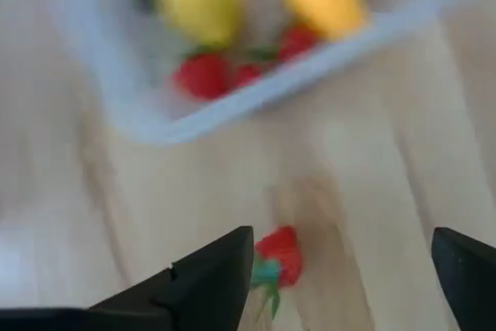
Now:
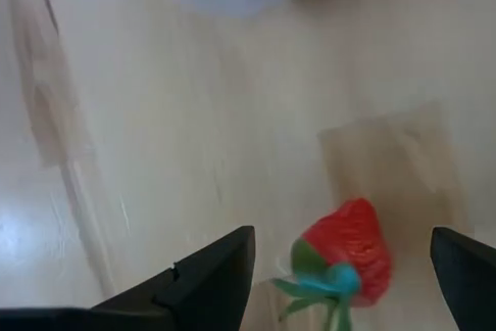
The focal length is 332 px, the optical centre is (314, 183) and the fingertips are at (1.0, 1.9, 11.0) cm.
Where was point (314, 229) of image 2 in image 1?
[258, 242]
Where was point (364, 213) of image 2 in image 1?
[288, 233]
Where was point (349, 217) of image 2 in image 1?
[280, 235]
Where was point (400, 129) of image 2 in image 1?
[309, 184]
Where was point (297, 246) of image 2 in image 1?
[255, 251]
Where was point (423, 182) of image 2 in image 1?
[323, 215]
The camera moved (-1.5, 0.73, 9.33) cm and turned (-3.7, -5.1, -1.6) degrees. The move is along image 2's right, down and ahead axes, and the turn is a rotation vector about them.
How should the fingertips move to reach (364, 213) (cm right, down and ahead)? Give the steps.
In image 1: (288, 233)
Lens distortion: small
With the camera's turn undone = (288, 233) rotated by (3.7, 5.1, 1.6) degrees = (317, 211)
Shift in x = 317 - 364 = -47 px
Pixels from centre = 317 - 314 = 3 px
Depth = (focal length * move right - pixels from centre * move ahead) / shift = (332 * (-1.5) - 3 * 9.33) / (-47) = (-498 - 27.99) / (-47) = -525.99 / (-47) = 11.2 cm
Right of the camera = (x - centre x) * depth / focal length = (364 - 314) * 11.2 / 332 = 1.7 cm
Down from the camera = (y - centre y) * depth / focal length = (213 - 183) * 11.2 / 332 = 1.0 cm
From the fingertips = (right, down, depth) - fingertips = (1.7, 1.0, 11.2) - (1.0, 1.9, 11.0) = (0.7, -0.9, 0.2) cm
Is that point where the fingertips would close? maybe
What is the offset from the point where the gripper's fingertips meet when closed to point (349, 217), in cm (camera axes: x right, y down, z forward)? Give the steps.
In image 1: (280, 235)
Lens distortion: small
With the camera's turn undone = (280, 235) rotated by (3.7, 5.1, 1.6) degrees = (309, 212)
Shift in x = 309 - 349 = -40 px
Pixels from centre = 309 - 314 = -5 px
Depth = (focal length * move right - pixels from centre * move ahead) / shift = (332 * (-1.5) - (-5) * 9.33) / (-40) = (-498 - (-46.65)) / (-40) = -451.35 / (-40) = 11.3 cm
Right of the camera = (x - centre x) * depth / focal length = (349 - 314) * 11.3 / 332 = 1.2 cm
Down from the camera = (y - centre y) * depth / focal length = (217 - 183) * 11.3 / 332 = 1.2 cm
From the fingertips = (right, down, depth) - fingertips = (1.2, 1.2, 11.3) - (1.0, 1.9, 11.0) = (0.2, -0.7, 0.3) cm
Is that point where the fingertips would close? maybe
